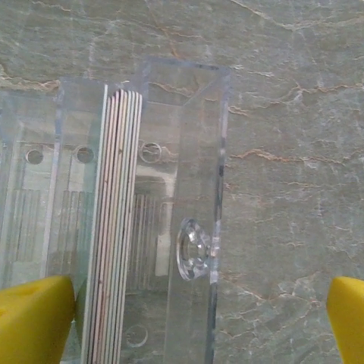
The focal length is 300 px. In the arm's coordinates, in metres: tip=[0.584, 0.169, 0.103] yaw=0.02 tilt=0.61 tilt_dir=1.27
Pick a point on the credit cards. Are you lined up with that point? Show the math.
Credit cards: at (116, 227)
Going straight down, the gripper lands at: (171, 258)
Offset right in the image ~ -0.027 m
Offset up in the image ~ 0.021 m
Image right, in the arm's axes = (cos(yaw), sin(yaw)) = (cos(0.02), sin(0.02)) = (1.000, 0.020)
Image up, in the arm's axes = (-sin(yaw), cos(yaw)) = (-0.020, 1.000)
Move = offset right * image right + offset up * image up = -0.027 * (1.000, 0.020) + 0.021 * (-0.020, 1.000) = (-0.027, 0.020) m
Target = tip + move = (0.584, 0.169) + (-0.027, 0.020) = (0.557, 0.189) m
Length of the move = sqrt((-0.027)**2 + 0.020**2) = 0.034 m
Lined up (within 0.02 m)? 0.034 >= 0.02, so no
